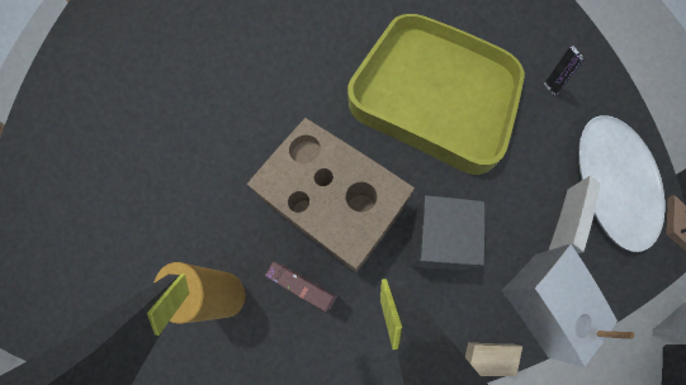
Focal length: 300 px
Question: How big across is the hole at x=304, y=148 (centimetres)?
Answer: 2.7

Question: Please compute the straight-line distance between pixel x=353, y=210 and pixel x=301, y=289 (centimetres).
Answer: 7.2

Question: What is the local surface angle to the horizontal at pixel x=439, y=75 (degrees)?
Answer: 0

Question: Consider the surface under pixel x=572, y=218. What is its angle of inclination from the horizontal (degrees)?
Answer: 90

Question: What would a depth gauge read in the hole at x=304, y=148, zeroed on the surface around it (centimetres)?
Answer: 1.2

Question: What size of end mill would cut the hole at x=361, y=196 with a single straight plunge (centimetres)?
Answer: 2.5

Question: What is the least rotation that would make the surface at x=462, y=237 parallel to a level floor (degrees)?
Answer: 0

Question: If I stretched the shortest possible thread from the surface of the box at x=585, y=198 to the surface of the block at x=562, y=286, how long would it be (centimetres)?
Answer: 1.4

